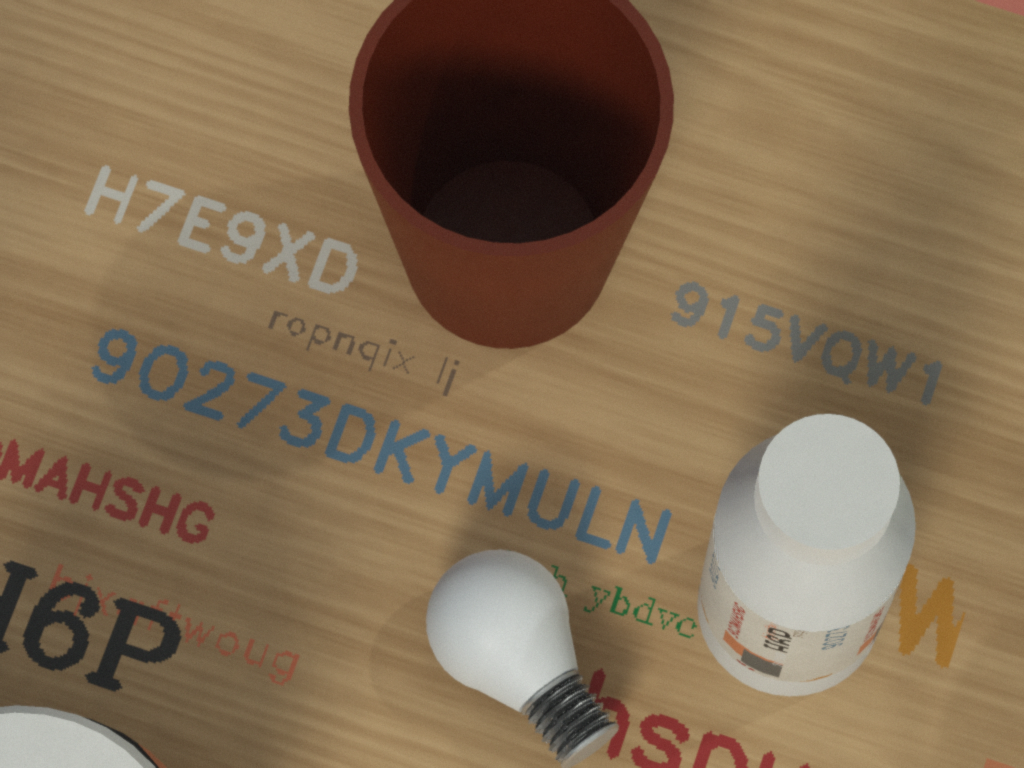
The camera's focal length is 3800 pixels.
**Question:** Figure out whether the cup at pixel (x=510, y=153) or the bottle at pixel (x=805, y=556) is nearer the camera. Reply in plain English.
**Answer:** The bottle is closer to the camera.

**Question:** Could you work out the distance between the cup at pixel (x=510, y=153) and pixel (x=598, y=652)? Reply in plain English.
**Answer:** About 0.126m, straight-line.

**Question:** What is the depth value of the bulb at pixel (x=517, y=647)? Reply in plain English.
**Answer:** The bulb at pixel (x=517, y=647) sits about 0.873m away.

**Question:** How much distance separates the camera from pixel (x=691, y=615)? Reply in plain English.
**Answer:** It's 0.906m away.

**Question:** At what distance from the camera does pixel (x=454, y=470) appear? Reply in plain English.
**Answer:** 0.916m or so.

